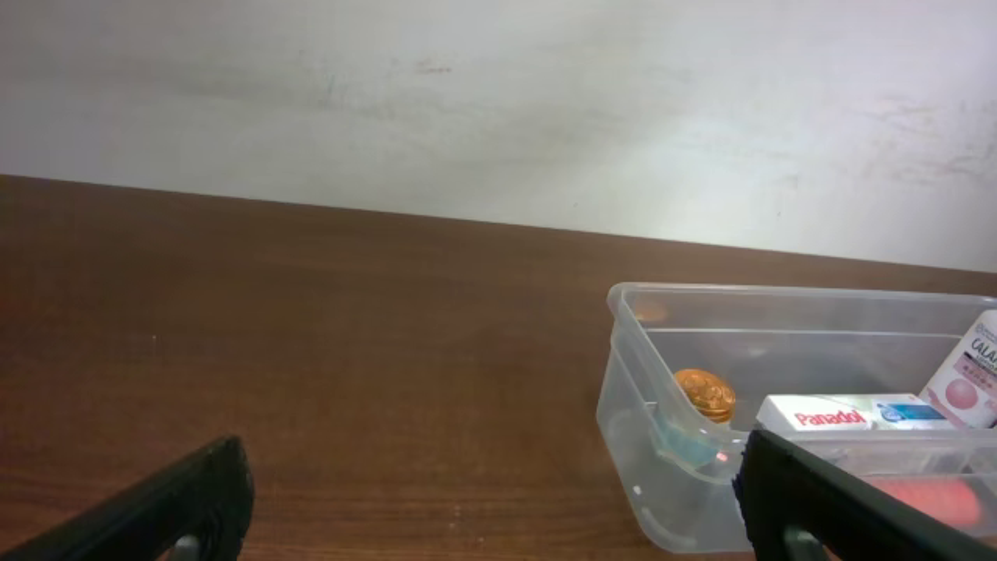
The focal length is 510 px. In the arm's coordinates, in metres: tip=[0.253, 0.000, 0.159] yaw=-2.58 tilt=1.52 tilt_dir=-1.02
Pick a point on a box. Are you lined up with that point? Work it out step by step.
Box: pixel (784, 340)
Going straight down, the gripper lands: below the picture
Gap right in the picture ≈ 0.224 m
Gap up in the picture ≈ 0.235 m
Picture right, in the arm's axes = (cos(yaw), sin(yaw)) = (cos(-2.58), sin(-2.58)) = (-0.846, -0.533)
Picture up, in the arm's axes = (-sin(yaw), cos(yaw)) = (0.533, -0.846)
Move = gap right × picture right + gap up × picture up = 0.224 × (-0.846, -0.533) + 0.235 × (0.533, -0.846) = (-0.064, -0.318) m
New position = tip + move = (0.253, 0.000) + (-0.064, -0.318) = (0.189, -0.318) m
Length of the move = √((-0.064)² + (-0.318)²) = 0.324 m
Lined up (within 0.02 m)? 0.324 ≥ 0.02, so no
